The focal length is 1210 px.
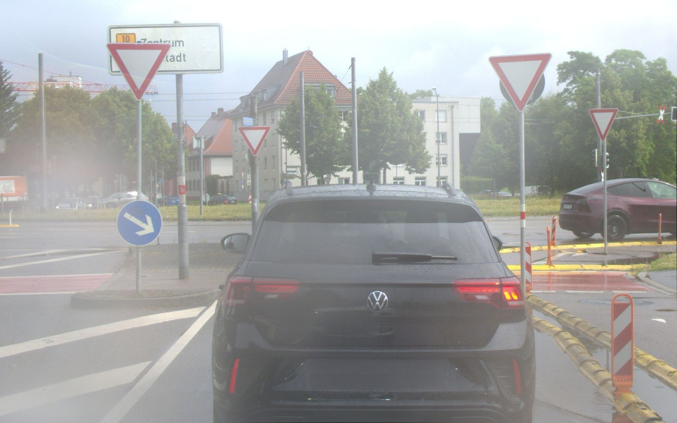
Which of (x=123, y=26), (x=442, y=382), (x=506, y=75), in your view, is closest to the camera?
(x=442, y=382)

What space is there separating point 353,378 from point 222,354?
2.23 feet

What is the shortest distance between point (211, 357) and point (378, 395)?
0.87m

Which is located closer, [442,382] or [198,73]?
[442,382]

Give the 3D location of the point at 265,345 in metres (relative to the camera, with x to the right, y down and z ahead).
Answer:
(-0.36, 0.70, 6.13)

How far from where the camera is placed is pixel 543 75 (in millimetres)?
15486

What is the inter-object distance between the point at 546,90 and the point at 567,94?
0.30 m

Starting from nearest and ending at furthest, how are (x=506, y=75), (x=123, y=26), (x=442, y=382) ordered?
1. (x=442, y=382)
2. (x=506, y=75)
3. (x=123, y=26)

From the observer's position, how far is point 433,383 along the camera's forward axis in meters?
6.12

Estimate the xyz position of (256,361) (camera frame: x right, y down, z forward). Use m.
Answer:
(-0.40, 0.78, 6.10)

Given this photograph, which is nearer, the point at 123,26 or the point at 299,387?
the point at 299,387

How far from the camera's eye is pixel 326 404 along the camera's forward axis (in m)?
6.04

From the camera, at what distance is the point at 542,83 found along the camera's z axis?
15.5 metres

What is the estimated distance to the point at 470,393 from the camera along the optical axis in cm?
612

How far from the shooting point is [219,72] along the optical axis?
19.7 metres

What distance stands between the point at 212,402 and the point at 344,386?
0.66 m

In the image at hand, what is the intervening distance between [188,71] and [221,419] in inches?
554

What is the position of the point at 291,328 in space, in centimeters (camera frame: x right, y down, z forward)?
(-22, 61, 612)

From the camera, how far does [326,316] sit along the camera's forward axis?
20.0 feet

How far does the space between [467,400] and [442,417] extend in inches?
8.2

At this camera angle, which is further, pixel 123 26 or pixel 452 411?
pixel 123 26

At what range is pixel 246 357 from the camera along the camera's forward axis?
6.11 meters

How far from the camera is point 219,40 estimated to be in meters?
19.7
